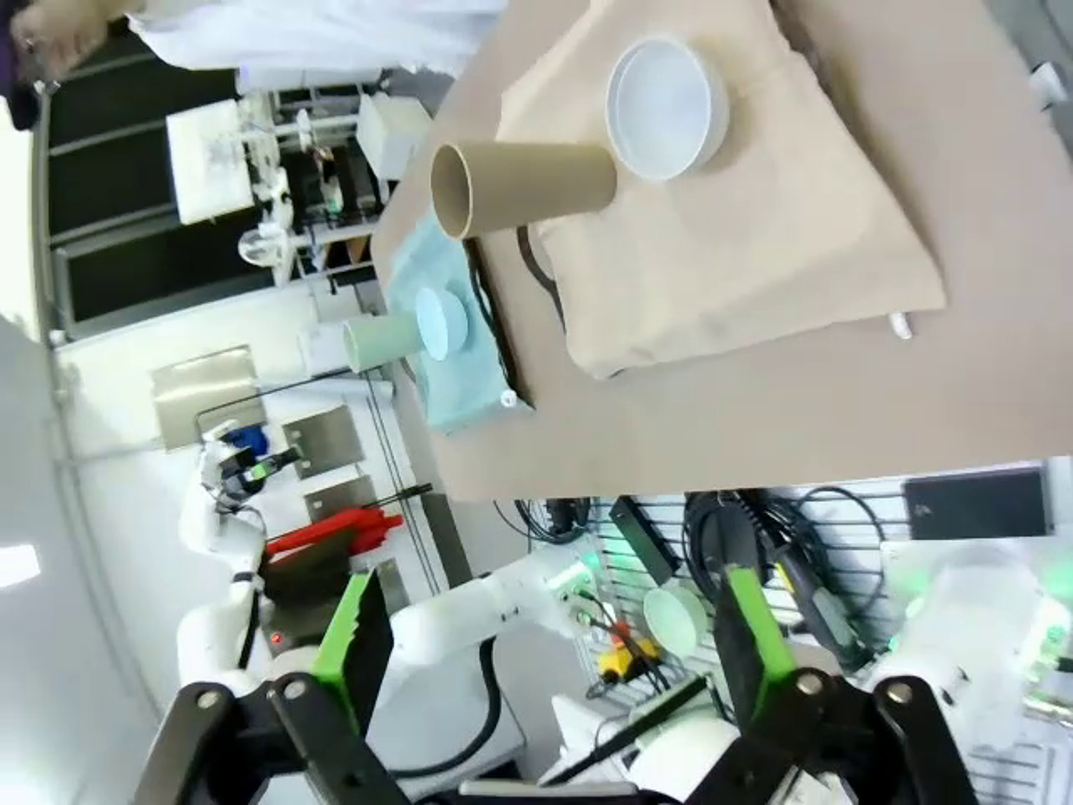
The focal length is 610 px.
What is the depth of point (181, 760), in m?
0.068
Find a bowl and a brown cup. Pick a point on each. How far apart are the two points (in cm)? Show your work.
Bowl: pixel (668, 101), depth ≈ 44.7 cm
Brown cup: pixel (490, 185), depth ≈ 47.2 cm
Gap across the image ≈ 16.1 cm
Depth gap = 47.2 - 44.7 = 2.5 cm
Straight-line distance = √(gap across the image² + depth gap²) = √(16.1² + 2.5²) = 16.3 cm
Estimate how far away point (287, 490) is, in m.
4.113
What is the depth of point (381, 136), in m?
2.606
